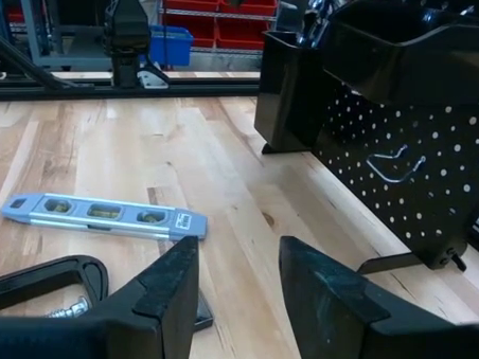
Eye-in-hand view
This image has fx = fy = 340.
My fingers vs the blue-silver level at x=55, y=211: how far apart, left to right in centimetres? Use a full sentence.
Taken left-right from the claw, the blue-silver level at x=55, y=211 is located 17.9 cm left.

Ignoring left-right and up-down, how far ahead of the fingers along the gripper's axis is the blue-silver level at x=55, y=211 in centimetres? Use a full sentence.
Projected onto the approach axis, the distance from the fingertips to the blue-silver level at x=55, y=211 comes to 24.8 cm.

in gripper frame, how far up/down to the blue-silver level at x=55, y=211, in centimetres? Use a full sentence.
The up/down move of the end effector in its own frame that lines it up with the blue-silver level at x=55, y=211 is 10.2 cm down.

